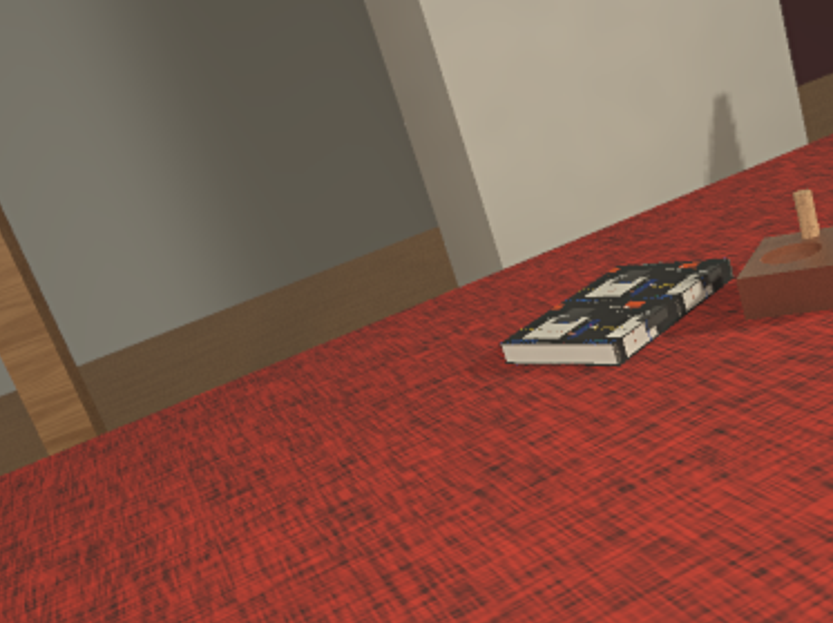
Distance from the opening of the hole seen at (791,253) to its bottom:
0.6 cm
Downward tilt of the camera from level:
14 degrees
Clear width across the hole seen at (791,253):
4.5 cm
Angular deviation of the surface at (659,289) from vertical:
90 degrees
